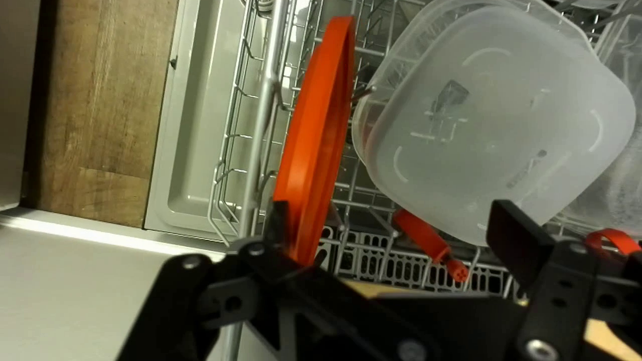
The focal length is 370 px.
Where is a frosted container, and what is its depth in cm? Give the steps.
Location: (501, 116)
Opposite edges: (418, 217), (565, 20)
Size in pixels = sqrt((565 - 418)**2 + (217 - 20)**2) = 246 px
Actual size ~ 16.4 cm
Distance = focal length * actual size / size in pixels = 370 * 16.4 / 246 = 24.7 cm
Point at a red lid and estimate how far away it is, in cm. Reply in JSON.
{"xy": [316, 145], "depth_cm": 18.6}
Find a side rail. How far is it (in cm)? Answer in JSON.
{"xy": [264, 120], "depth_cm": 17.2}
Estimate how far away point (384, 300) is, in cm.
9.5
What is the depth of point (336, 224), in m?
0.319
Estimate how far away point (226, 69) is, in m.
0.640
